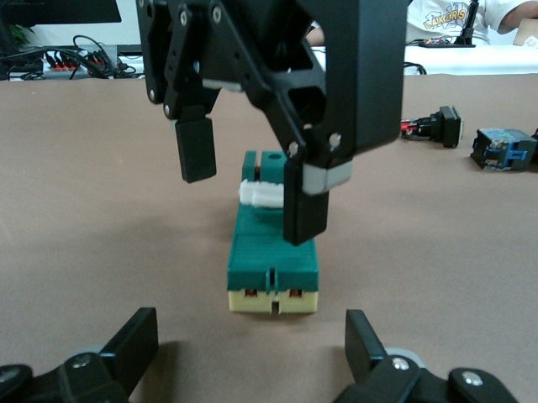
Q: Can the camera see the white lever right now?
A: yep
